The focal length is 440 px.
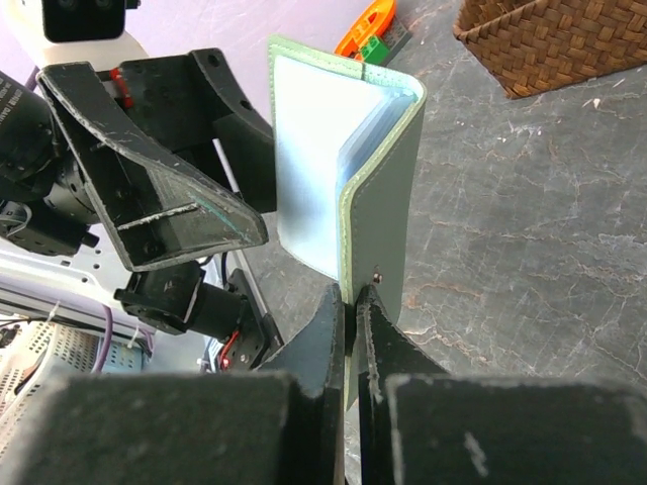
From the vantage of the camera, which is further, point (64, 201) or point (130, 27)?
point (130, 27)

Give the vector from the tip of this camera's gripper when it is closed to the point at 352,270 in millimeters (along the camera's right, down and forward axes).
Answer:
(-2, -9, -22)

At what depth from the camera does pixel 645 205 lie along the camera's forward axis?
23.3 cm

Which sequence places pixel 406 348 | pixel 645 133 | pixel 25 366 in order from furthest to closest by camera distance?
pixel 25 366
pixel 645 133
pixel 406 348

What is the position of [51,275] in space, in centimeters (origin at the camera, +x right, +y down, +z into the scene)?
(-29.1, 3.5, 49.0)

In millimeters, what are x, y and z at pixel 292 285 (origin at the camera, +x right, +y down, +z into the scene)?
(-36, 51, 527)

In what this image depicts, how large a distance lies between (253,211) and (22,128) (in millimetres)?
172

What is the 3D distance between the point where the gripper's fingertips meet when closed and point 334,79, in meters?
0.078

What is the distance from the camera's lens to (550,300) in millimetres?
257

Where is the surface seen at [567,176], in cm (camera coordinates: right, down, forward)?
(16.5, -4.5, 28.2)

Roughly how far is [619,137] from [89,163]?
11.91 inches

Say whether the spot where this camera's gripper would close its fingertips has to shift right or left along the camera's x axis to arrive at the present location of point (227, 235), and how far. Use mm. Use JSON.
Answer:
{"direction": "left", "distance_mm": 52}

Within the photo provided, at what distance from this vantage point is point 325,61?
0.162m

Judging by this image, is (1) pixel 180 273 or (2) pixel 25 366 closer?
(1) pixel 180 273

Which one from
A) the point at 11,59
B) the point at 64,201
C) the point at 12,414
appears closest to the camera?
the point at 64,201

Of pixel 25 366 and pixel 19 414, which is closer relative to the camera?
pixel 19 414

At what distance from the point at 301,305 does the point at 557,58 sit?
0.340 m

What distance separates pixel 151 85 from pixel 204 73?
0.098 feet

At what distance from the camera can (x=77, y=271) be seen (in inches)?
19.23

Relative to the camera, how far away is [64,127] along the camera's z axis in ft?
0.670

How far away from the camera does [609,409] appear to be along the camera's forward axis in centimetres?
3.1

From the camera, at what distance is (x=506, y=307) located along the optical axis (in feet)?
0.917

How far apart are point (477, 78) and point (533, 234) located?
0.194 metres

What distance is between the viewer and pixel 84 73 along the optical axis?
0.208 metres

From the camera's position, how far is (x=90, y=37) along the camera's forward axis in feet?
0.779

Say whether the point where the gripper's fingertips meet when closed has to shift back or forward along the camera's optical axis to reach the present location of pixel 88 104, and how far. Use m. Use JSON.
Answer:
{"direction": "forward", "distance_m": 0.051}
